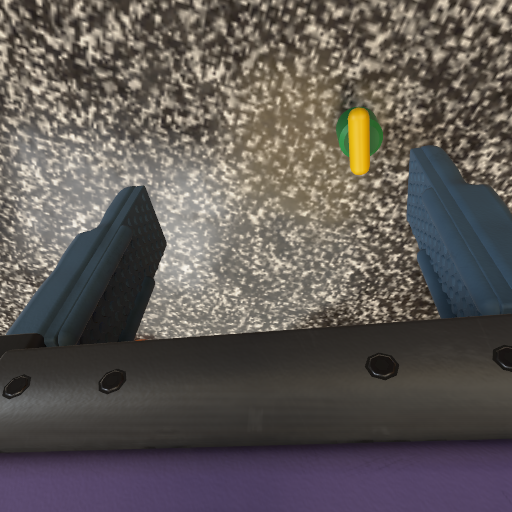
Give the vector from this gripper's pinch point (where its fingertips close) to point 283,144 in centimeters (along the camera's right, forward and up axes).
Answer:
(2.1, 26.1, 9.3)

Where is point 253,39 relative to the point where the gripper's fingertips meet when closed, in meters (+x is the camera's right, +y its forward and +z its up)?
(-0.010, 0.202, 0.169)

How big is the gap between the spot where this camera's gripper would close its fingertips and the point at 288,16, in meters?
0.263

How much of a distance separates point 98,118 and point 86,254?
1.111 ft

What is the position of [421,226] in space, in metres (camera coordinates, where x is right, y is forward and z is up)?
(0.053, 0.129, 0.009)

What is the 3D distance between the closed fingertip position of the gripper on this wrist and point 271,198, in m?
0.305

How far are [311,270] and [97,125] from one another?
0.975ft

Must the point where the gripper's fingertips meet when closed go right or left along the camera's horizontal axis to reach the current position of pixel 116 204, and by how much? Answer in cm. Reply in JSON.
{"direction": "left", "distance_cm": 5.6}

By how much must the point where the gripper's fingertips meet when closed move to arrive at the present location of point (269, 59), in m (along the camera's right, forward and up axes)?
(0.005, 0.211, 0.156)

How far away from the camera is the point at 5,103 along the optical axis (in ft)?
1.319

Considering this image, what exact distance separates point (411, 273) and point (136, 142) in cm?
36.2

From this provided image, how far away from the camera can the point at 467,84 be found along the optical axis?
36.7 cm

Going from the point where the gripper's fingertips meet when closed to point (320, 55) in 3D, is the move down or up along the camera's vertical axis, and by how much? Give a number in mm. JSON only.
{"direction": "up", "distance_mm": 158}

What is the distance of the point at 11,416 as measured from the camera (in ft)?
0.212

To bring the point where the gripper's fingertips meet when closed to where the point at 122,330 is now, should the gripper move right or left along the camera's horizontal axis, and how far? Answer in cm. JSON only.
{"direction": "left", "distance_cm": 4.8}

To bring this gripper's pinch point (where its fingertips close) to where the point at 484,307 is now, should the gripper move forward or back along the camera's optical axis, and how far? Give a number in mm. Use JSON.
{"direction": "back", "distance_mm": 72}

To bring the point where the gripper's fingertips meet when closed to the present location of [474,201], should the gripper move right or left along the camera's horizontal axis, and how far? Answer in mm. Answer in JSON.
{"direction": "right", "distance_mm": 49}

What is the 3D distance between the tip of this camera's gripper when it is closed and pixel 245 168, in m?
0.290

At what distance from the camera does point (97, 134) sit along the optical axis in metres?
0.417

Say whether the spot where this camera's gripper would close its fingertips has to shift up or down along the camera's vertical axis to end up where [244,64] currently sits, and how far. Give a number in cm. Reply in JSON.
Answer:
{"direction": "up", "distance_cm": 15.3}
